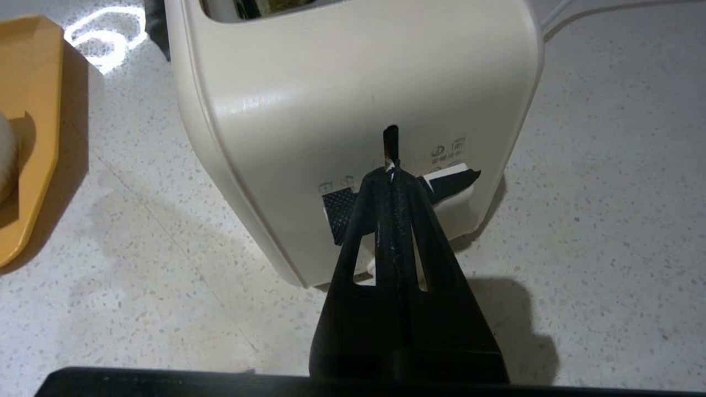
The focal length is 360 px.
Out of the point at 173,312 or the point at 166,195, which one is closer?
the point at 173,312

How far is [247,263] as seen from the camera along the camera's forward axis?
9.41 inches

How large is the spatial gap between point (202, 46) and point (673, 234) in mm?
310

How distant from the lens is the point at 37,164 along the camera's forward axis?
26.8cm

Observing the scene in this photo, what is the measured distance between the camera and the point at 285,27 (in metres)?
0.11

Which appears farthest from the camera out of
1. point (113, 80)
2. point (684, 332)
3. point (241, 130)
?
point (113, 80)

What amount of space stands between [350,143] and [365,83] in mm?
19

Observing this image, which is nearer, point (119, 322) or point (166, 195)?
point (119, 322)

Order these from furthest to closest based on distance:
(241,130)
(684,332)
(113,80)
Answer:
(113,80) > (684,332) > (241,130)

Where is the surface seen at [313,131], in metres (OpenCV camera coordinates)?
(-0.013, -0.021, 0.108)

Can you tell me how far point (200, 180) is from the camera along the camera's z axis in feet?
0.89

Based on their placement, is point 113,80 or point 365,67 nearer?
point 365,67

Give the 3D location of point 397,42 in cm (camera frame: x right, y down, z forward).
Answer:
(1.3, -4.8, 10.8)

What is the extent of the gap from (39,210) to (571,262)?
15.57 inches

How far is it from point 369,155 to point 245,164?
0.04 metres

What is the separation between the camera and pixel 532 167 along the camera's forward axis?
279mm

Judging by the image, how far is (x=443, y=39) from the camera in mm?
108

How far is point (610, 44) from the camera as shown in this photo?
337 mm

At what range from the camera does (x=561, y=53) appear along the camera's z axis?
335 millimetres

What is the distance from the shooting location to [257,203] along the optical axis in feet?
0.41

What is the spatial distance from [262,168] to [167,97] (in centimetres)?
25.7

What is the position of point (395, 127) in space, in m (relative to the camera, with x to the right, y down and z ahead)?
(0.013, -0.024, 0.115)
